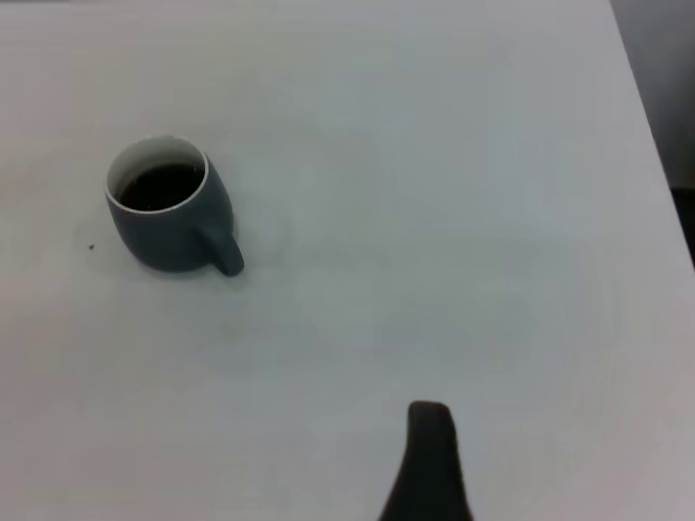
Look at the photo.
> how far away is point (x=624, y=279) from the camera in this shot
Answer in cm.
approx. 57.2 cm
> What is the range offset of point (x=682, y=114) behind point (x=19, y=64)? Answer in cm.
approx. 38.0 cm
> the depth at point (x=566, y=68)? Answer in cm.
approx. 70.9 cm
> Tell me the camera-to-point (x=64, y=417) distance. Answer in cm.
approx. 50.0 cm
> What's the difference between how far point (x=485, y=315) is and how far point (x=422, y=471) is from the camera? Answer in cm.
approx. 45.3 cm
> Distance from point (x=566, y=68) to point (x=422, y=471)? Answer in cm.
approx. 69.5 cm
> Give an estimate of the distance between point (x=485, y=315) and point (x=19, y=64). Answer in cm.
approx. 54.3 cm
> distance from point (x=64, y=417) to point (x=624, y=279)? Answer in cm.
approx. 46.8 cm
